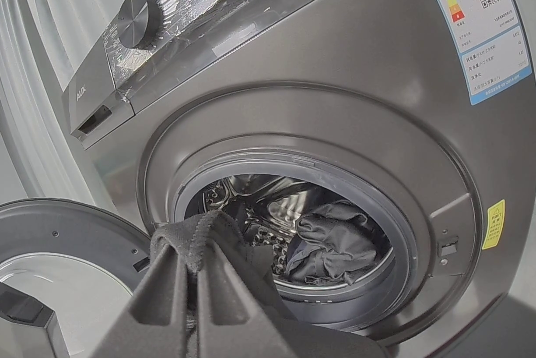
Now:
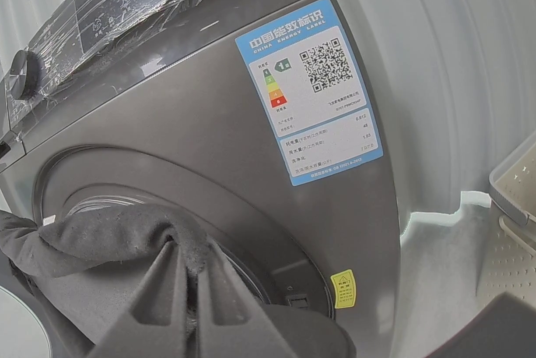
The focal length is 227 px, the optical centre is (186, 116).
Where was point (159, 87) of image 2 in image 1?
[339, 4]
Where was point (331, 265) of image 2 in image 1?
[489, 196]
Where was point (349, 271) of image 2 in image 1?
[502, 202]
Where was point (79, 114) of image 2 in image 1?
[223, 50]
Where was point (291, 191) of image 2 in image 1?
[468, 112]
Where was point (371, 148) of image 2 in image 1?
[524, 65]
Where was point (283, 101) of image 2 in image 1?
[461, 15]
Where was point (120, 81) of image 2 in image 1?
[283, 4]
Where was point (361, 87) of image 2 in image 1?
[513, 6]
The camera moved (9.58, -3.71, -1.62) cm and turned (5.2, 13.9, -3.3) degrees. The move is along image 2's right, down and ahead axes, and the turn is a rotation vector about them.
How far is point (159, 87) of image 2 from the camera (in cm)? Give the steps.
Match in image 1: (339, 4)
Lens distortion: too large to triangulate
Depth: about 17.8 cm
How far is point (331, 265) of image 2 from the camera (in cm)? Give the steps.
Match in image 1: (489, 196)
Lens distortion: too large to triangulate
Depth: about 15.1 cm
